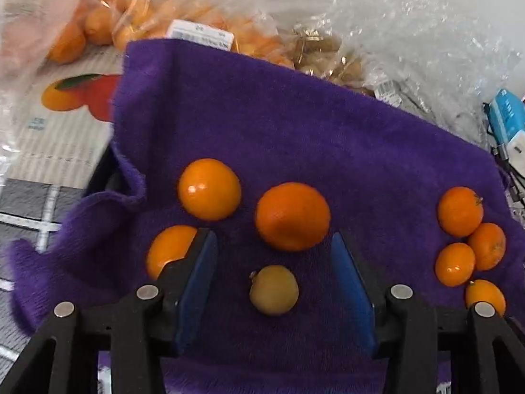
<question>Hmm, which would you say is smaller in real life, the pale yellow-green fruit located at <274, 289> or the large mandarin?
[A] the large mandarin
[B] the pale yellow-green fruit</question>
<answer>B</answer>
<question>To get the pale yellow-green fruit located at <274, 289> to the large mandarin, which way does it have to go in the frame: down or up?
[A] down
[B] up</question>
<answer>B</answer>
